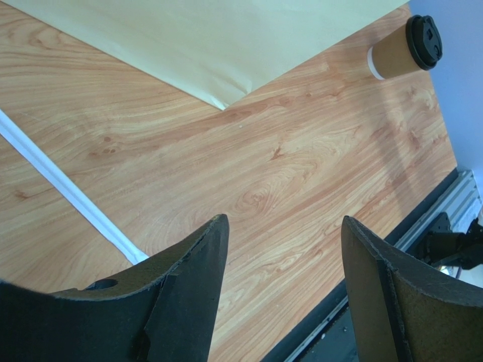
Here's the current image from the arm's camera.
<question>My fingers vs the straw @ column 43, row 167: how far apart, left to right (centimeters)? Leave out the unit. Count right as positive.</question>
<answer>-19.5</answer>
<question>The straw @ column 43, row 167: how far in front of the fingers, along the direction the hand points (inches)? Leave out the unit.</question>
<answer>3.7</answer>
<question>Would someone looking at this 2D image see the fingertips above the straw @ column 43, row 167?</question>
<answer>no</answer>
